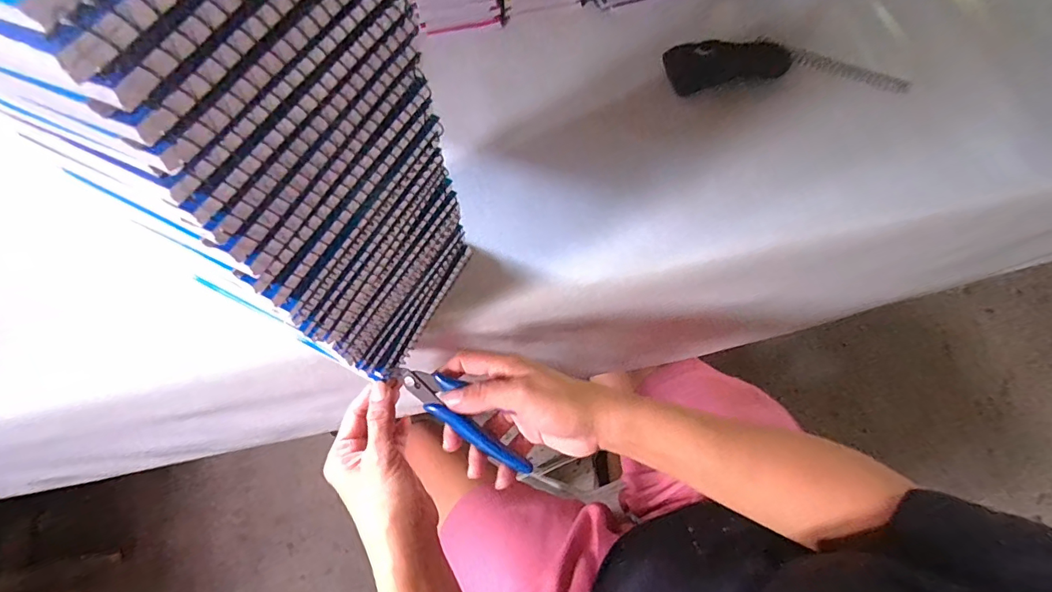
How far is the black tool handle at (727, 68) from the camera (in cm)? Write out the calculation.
Edges: (666, 75), (789, 51)
Real span ≈ 12.8 cm
Apparent span = √((789 − 666)² + (75 − 51)²) = 125 px
Focal length ≈ 460 px
Distance from the camera = focal length × real span / apparent span = 460 × 12.8 / 125 = 47.1 cm
